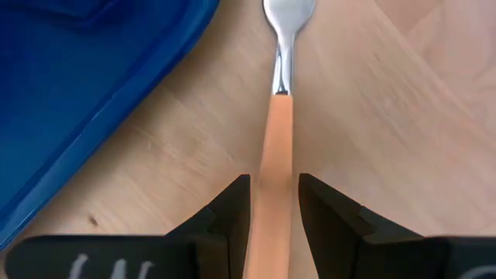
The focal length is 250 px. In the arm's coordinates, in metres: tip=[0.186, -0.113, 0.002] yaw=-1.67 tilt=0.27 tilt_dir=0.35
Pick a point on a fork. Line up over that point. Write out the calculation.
Fork: pixel (277, 155)
Spot straight below the gripper: (273, 182)
Offset right in the image ≈ 0.001 m
Offset up in the image ≈ 0.011 m
Image right, in the arm's axes = (cos(yaw), sin(yaw)) = (cos(-1.67), sin(-1.67)) = (-0.099, -0.995)
Image up, in the arm's axes = (-sin(yaw), cos(yaw)) = (0.995, -0.099)
Move = offset right × image right + offset up × image up = 0.001 × (-0.099, -0.995) + 0.011 × (0.995, -0.099) = (0.011, -0.002) m
Goal = tip + move = (0.186, -0.113) + (0.011, -0.002) = (0.197, -0.115) m
Distance to move = √(0.011² + (-0.002)²) = 0.011 m
Lined up before the move (within 0.02 m)? 0.011 < 0.02, so yes
